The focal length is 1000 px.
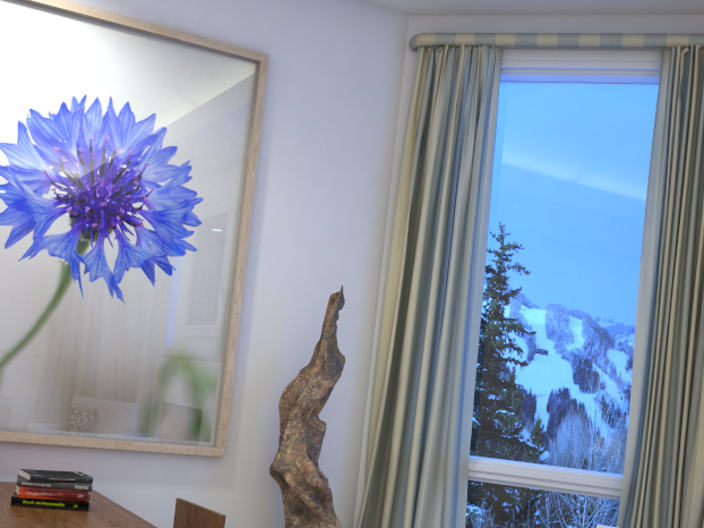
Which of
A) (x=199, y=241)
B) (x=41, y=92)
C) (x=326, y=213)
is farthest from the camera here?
(x=326, y=213)

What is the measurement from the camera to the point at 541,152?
154 inches

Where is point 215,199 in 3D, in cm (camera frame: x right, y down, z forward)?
(-49, -23, 361)

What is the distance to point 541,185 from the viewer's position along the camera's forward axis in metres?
3.89

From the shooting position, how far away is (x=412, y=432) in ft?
12.3

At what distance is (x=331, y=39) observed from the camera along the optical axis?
3.88 m

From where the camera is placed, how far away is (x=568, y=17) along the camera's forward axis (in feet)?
12.7

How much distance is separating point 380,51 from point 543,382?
1414mm

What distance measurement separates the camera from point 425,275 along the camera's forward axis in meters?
3.82

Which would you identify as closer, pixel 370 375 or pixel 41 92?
pixel 41 92

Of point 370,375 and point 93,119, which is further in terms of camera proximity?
point 370,375

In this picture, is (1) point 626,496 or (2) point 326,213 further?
(2) point 326,213

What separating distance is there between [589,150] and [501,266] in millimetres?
538

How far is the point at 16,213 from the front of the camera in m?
3.28

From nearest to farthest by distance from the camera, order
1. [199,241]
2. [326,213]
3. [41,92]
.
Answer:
[41,92] → [199,241] → [326,213]

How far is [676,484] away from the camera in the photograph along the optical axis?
138 inches

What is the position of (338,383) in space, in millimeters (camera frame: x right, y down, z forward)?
(-50, 456, 3804)

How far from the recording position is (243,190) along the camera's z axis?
12.0 feet

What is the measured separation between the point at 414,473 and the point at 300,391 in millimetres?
559

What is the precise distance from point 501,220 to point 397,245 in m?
0.41

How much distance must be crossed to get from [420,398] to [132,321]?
1.09 m

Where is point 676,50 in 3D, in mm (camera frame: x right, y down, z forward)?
(1164, -760, 3742)

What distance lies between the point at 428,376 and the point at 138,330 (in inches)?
42.5
